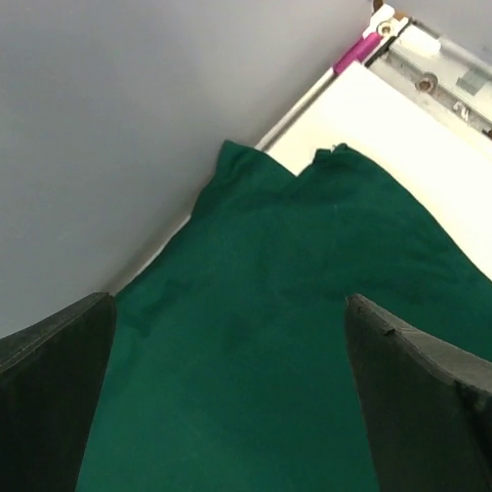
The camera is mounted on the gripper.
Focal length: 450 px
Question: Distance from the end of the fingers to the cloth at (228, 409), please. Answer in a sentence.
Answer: The distance separating the cloth at (228, 409) from the fingertips is 131 millimetres.

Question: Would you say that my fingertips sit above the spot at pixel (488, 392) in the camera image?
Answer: Yes.

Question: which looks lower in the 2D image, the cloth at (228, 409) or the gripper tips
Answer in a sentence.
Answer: The cloth at (228, 409) is lower in the 2D image.

